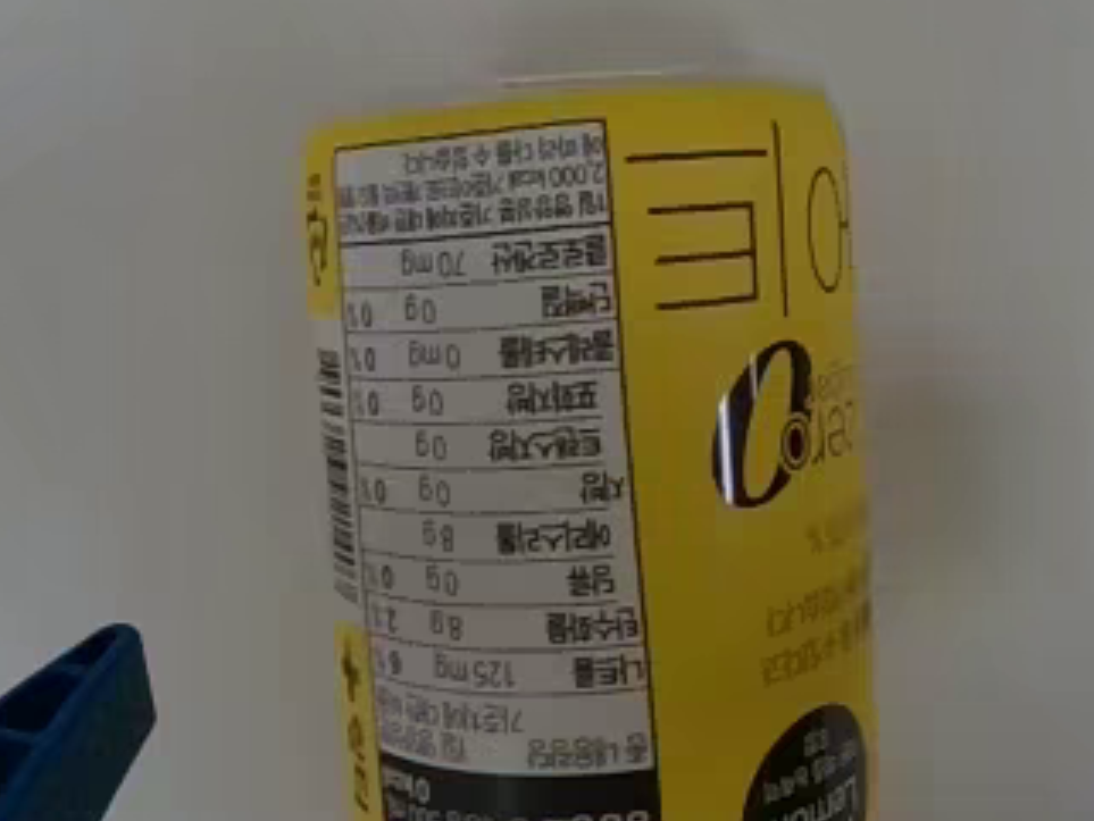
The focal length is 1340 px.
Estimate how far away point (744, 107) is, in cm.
13.5
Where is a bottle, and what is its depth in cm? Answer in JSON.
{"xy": [601, 713], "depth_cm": 13.2}
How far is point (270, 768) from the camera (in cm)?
19.1
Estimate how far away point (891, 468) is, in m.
0.187
